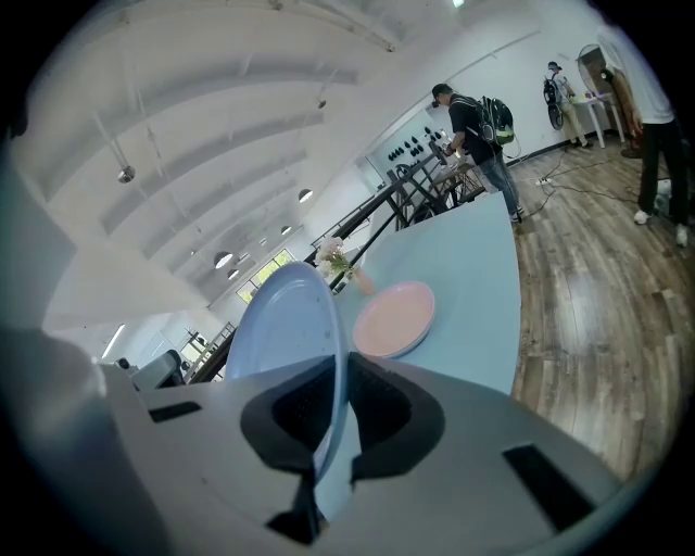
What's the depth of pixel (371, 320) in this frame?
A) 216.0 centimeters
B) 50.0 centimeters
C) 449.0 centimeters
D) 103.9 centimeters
B
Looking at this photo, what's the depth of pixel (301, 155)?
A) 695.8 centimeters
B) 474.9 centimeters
B
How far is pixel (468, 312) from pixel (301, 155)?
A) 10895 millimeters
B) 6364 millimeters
B
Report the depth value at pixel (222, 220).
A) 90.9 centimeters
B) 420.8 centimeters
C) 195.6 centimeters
B
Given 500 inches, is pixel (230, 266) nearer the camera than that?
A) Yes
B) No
A
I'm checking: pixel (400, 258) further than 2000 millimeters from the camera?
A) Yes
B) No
B
